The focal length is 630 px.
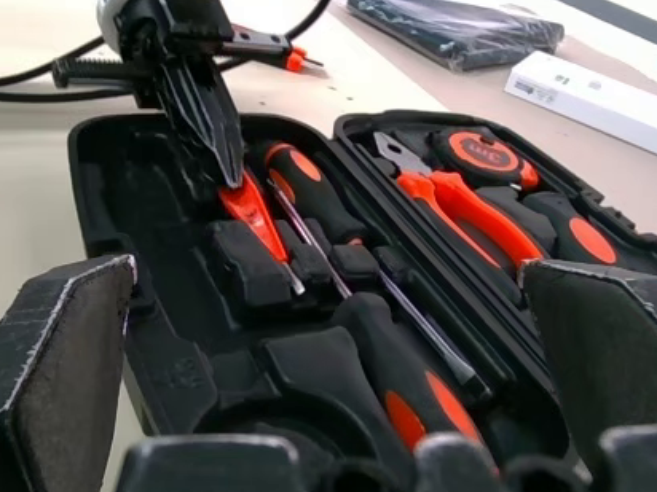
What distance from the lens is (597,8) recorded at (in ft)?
2.947

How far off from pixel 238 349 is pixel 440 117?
9.59 inches

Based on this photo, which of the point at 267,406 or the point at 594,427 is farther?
the point at 267,406

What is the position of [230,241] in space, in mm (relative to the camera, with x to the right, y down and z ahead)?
(-41, -2, 263)

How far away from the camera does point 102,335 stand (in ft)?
0.277

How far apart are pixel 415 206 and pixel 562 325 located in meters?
0.215

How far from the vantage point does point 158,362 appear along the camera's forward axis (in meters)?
0.205

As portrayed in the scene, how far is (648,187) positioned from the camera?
1.654ft

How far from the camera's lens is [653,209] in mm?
471

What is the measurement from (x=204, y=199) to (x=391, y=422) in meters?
0.137

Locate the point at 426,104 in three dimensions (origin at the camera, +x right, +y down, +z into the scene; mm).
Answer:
(80, -117, 525)

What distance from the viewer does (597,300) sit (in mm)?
82

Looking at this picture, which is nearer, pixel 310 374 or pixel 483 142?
pixel 310 374

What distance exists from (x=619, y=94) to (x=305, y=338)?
0.481 m

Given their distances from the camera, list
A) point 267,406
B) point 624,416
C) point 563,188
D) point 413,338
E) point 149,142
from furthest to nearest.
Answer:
1. point 563,188
2. point 149,142
3. point 413,338
4. point 267,406
5. point 624,416

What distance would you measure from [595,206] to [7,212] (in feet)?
1.001

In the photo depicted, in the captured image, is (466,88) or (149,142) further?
(466,88)

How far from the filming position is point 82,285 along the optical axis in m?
0.078

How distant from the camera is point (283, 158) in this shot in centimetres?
32.6

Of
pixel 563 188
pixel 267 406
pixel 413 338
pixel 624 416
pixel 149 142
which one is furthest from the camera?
pixel 563 188

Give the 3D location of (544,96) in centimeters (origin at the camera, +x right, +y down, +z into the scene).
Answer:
(19.3, -13.5, 57.9)

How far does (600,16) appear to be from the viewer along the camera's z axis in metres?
0.895
